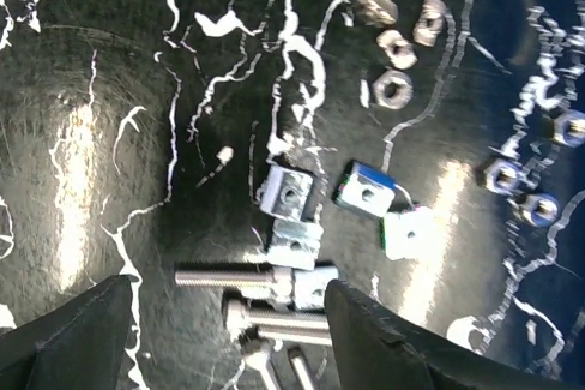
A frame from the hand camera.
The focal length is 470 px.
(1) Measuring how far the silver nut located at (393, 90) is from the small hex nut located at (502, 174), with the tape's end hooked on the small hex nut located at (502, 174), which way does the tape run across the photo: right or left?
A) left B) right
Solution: A
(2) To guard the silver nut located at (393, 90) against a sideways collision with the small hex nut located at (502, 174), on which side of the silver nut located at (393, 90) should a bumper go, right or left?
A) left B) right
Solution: B
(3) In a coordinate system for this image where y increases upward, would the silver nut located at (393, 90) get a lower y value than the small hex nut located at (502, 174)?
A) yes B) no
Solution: B
